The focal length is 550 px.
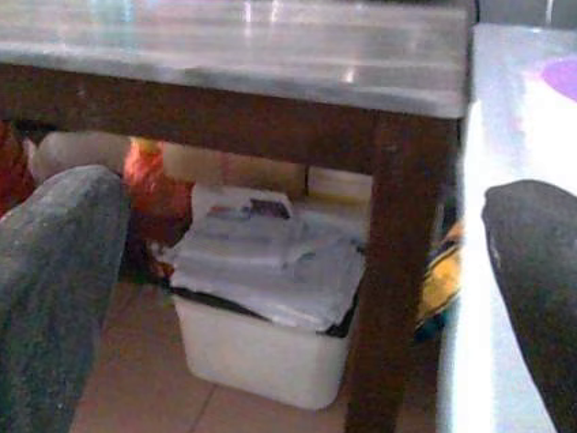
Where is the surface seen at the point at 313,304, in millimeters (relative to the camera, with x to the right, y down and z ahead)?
(41, 142, 923)

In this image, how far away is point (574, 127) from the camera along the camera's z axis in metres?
0.229

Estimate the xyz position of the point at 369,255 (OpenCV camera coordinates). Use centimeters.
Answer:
(7.9, 3.7, 54.6)

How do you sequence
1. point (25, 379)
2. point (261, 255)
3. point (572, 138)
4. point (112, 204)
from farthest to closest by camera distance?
1. point (261, 255)
2. point (572, 138)
3. point (112, 204)
4. point (25, 379)

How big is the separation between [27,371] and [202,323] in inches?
38.26

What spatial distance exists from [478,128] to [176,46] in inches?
11.82

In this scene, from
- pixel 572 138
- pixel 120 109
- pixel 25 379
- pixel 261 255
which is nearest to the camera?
pixel 25 379

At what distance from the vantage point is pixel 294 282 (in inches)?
37.73

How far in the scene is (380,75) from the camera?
46.6 centimetres

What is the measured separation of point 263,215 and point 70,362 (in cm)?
101.0

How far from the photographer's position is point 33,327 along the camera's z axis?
0.212 ft

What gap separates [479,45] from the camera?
1.919ft

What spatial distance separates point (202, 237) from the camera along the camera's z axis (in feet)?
3.406

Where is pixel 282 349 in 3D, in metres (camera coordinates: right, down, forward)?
(-0.011, 0.227, 0.976)

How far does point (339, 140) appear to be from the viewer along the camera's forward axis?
485mm

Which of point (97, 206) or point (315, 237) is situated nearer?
point (97, 206)

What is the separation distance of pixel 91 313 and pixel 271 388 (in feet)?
3.386

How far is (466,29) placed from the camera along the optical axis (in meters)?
0.620

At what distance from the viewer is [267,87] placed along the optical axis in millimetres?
459

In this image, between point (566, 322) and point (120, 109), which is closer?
point (566, 322)

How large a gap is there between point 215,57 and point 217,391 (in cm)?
77.1

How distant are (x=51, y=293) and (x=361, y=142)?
428 mm

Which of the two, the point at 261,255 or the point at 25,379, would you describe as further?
the point at 261,255
